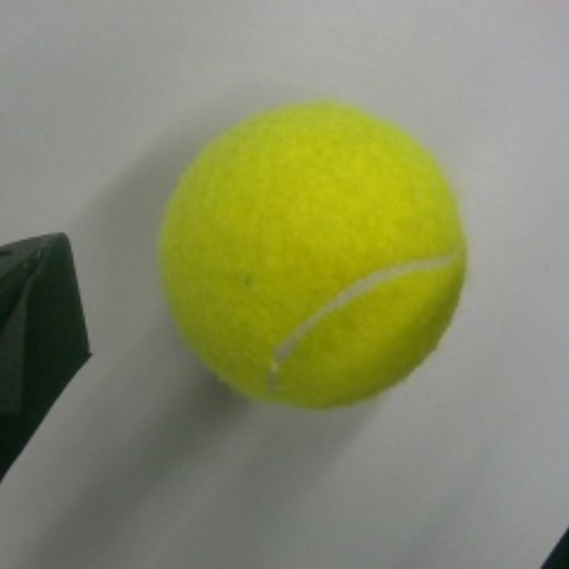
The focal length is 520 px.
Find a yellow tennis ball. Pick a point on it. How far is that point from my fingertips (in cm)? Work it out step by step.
Where the fingertips would meet: pixel (338, 262), depth ≈ 10.8 cm
Yellow tennis ball: pixel (314, 243), depth ≈ 8.8 cm
Forward = object depth - fingertip depth = 8.8 - 10.8 = -2.0 cm
Right of the fingertips ≈ -0.5 cm
Down from the fingertips ≈ -0.2 cm
Total distance = sqrt(forward^2 + right^2 + down^2) = sqrt((-2.0)^2 + (-0.5)^2 + (-0.2)^2) = 2.1 cm
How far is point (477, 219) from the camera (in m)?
0.170
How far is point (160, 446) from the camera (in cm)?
14.2
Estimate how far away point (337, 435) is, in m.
0.158
